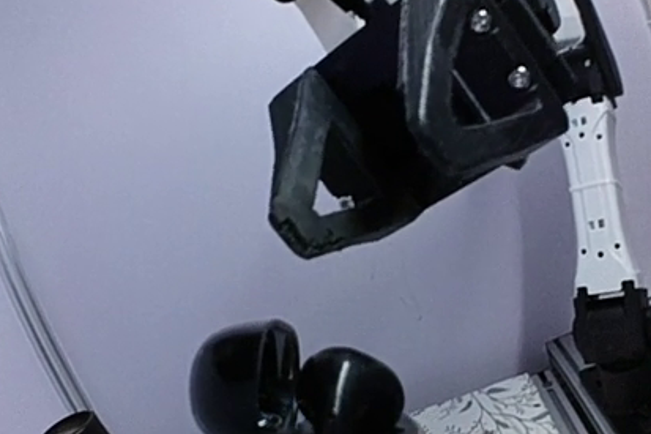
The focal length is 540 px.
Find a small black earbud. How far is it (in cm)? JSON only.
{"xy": [352, 398], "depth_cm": 7.7}
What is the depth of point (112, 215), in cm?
72.5
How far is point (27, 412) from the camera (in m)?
0.678
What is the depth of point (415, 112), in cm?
11.6
